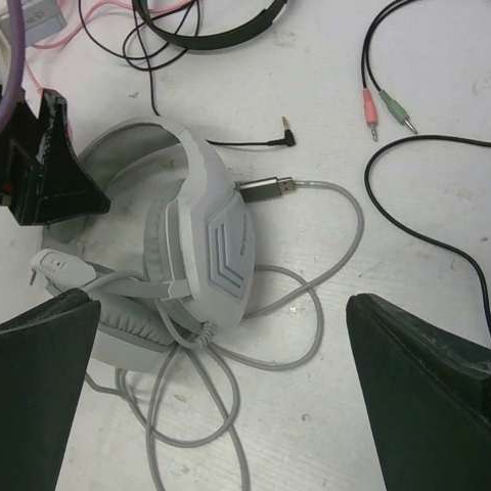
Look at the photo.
Input: The USB plug located at (269, 188) - right of the hand or not?
(A) No
(B) Yes
Output: (B)
Input: What distance along the pointing axis separates the jaws from the USB plug located at (269, 188)?
(A) 13.2 inches
(B) 7.6 inches
Output: (B)
Input: How far is the ear cup located at (223, 241) from where the picture was taken?
(A) 12.1 inches
(B) 7.7 inches
(C) 19.0 inches
Output: (A)
